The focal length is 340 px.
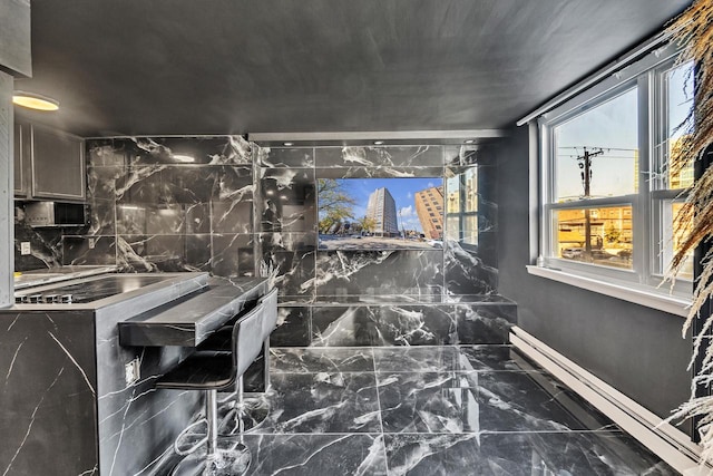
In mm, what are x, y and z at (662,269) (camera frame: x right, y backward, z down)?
(1868, -2059, 191)

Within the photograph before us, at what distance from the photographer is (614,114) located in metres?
2.42

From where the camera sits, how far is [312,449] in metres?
1.99

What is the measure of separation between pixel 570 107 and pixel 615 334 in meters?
1.81

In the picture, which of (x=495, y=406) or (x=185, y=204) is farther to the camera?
(x=185, y=204)

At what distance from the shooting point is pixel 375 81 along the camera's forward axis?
95.6 inches

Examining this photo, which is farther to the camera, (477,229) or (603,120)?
(477,229)

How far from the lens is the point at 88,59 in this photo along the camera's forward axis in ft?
6.88

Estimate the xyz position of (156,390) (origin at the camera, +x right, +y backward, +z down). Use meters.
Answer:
(-1.07, -1.80, 0.82)

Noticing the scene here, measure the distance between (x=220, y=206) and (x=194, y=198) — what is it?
30 centimetres

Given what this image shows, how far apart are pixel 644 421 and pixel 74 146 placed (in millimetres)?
5485

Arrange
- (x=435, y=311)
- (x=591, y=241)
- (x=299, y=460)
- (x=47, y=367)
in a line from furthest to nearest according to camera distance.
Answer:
(x=435, y=311) > (x=591, y=241) > (x=299, y=460) > (x=47, y=367)

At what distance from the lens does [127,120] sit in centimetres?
328

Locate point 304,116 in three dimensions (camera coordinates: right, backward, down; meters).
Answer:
(-0.49, -3.17, -1.14)

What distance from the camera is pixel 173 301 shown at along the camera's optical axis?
1.89 meters

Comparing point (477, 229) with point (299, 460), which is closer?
point (299, 460)

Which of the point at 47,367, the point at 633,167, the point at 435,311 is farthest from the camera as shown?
the point at 435,311

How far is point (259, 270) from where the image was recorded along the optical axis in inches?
154

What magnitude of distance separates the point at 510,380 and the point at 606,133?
6.80 feet

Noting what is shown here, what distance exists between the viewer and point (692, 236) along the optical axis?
2.96ft

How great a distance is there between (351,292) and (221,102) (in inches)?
97.0

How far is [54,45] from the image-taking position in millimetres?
1930

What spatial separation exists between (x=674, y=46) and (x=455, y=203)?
2.37 m
